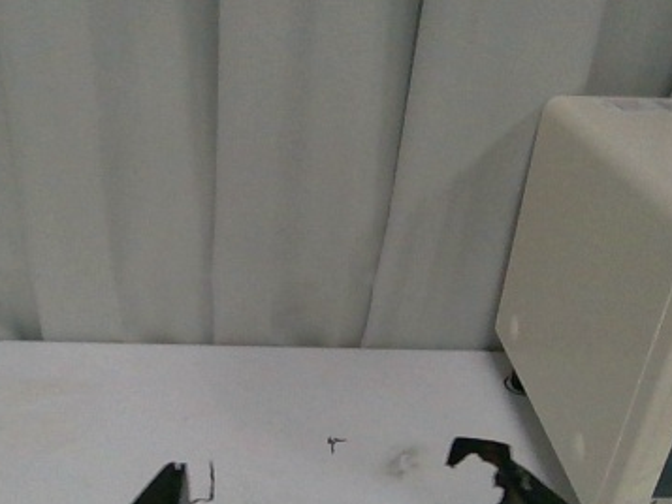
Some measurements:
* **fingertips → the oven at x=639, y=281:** 30 cm
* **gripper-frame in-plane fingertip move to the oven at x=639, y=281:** 17 cm to the right and 9 cm down
